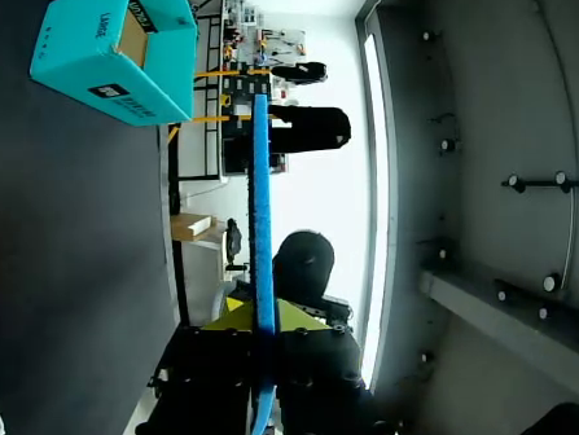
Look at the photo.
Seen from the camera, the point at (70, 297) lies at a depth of 0.3 m.
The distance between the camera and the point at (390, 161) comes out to 2.9 m.
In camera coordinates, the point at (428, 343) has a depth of 3.2 m.
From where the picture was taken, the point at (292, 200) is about 3.2 m away.
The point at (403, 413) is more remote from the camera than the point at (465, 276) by 0.8 m.
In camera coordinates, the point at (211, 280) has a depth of 3.2 m.
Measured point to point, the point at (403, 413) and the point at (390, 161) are 3.9 m apart.
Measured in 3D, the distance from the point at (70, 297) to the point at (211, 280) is 3.0 m.
